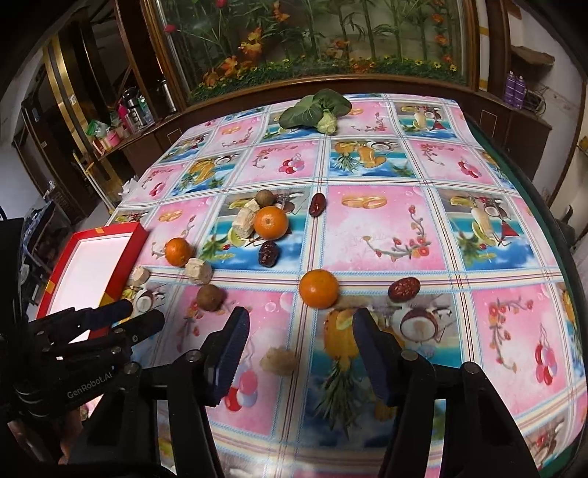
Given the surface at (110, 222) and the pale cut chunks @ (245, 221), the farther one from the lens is the surface at (110, 222).
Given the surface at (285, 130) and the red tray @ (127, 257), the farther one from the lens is the surface at (285, 130).
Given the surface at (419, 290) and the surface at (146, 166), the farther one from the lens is the surface at (146, 166).
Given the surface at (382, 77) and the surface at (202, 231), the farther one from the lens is the surface at (382, 77).
